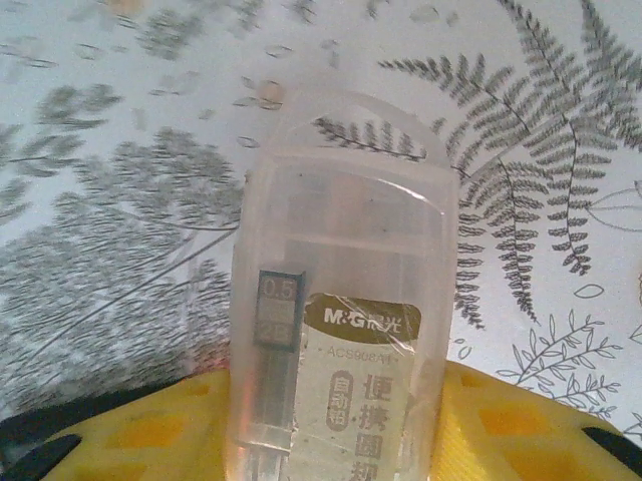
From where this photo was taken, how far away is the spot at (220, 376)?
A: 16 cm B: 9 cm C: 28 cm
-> B
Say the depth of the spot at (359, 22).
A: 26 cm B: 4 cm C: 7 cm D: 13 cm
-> D
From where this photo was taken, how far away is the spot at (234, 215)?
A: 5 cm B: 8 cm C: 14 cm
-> C
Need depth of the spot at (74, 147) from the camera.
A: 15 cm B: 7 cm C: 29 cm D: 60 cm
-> A
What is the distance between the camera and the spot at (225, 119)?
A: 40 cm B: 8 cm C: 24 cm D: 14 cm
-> D
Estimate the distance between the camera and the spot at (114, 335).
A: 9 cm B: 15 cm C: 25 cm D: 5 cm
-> B
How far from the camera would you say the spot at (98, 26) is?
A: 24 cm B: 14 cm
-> B
